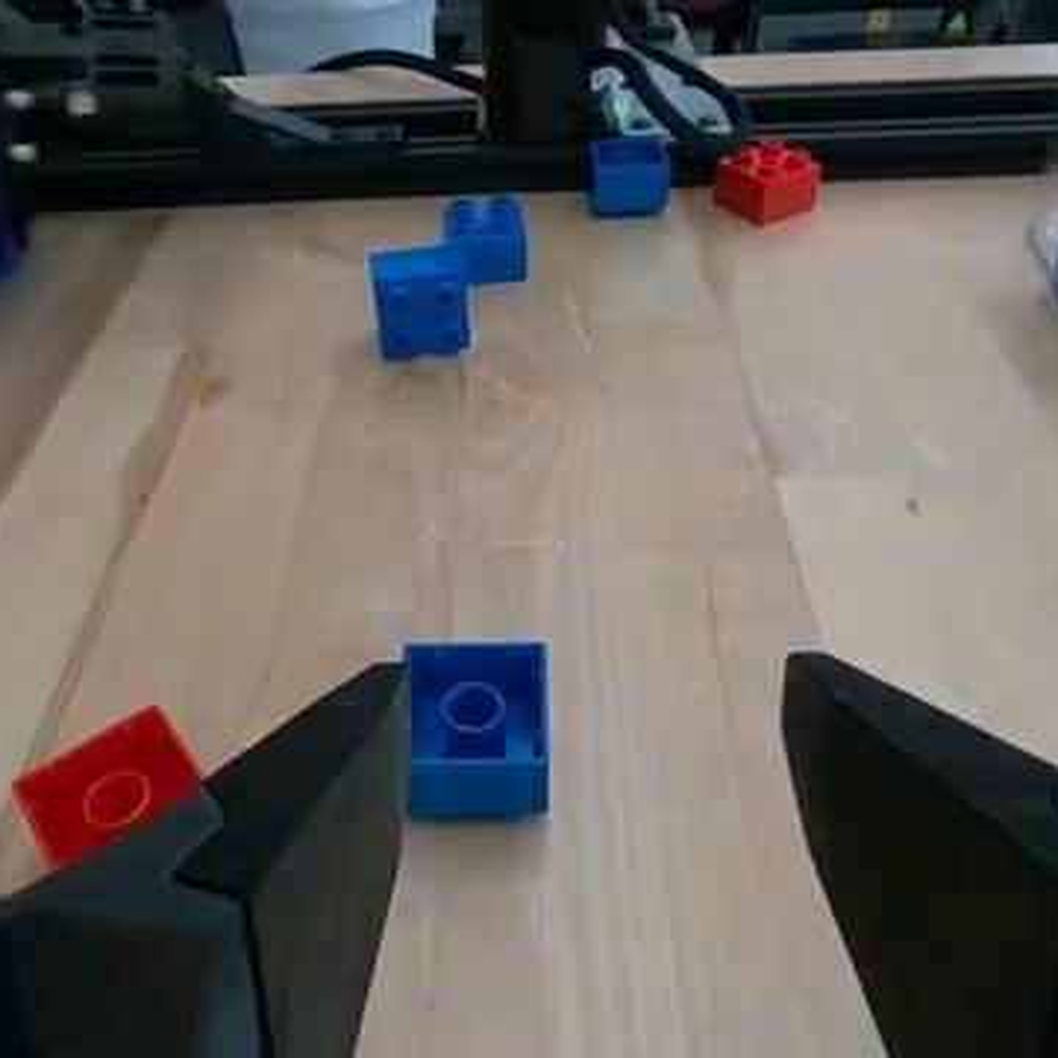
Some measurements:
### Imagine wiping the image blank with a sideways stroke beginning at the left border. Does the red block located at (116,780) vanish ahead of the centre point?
yes

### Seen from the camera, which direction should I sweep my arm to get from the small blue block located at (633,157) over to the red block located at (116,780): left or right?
left

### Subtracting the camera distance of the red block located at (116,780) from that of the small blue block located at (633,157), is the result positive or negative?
positive

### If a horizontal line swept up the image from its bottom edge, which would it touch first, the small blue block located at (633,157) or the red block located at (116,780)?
the red block

